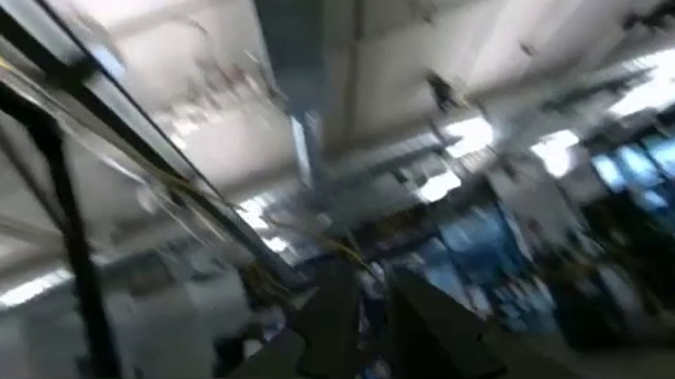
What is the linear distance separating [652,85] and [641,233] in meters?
1.375

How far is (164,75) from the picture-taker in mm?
2312

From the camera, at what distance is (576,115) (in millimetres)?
4349

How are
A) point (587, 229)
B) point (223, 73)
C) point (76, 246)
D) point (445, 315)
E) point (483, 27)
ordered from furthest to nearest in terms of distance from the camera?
point (587, 229)
point (483, 27)
point (223, 73)
point (76, 246)
point (445, 315)

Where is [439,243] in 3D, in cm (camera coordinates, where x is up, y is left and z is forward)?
(-56.2, -105.6, 475.1)

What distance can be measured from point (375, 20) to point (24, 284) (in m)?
3.027

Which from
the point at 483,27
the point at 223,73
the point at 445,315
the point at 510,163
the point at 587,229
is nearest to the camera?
the point at 445,315

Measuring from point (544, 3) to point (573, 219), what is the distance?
2091mm

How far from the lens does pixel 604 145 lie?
14.337 ft

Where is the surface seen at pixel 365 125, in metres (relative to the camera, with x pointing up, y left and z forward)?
(0.500, -0.221, 3.639)

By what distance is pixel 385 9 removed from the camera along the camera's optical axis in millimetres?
2590

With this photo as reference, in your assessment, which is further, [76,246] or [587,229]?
[587,229]

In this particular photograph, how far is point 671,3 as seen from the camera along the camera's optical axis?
10.755 feet

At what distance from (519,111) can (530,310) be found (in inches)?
70.99

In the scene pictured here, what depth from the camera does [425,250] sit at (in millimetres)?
4790

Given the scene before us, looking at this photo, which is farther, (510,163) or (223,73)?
(510,163)

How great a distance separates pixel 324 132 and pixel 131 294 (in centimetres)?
215.6

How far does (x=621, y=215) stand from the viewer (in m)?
4.030

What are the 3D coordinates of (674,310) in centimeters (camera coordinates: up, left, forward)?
(-94.6, -263.4, 355.1)

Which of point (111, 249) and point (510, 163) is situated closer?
point (111, 249)

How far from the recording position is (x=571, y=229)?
4.192 metres

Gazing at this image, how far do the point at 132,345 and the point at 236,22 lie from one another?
9.266ft

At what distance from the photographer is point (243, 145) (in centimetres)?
315.5
